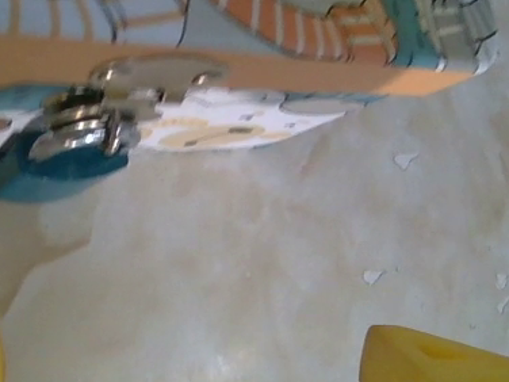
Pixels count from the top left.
If the image were flipped horizontally, which would be further left, the padlock at (58, 152) or the silvery clasp at (153, 75)?
The silvery clasp
A cursor meant for the padlock at (58, 152) was placed on the silvery clasp at (153, 75) by mistake. Which direction, as seen in this photo, corrects it: right or left?
Left
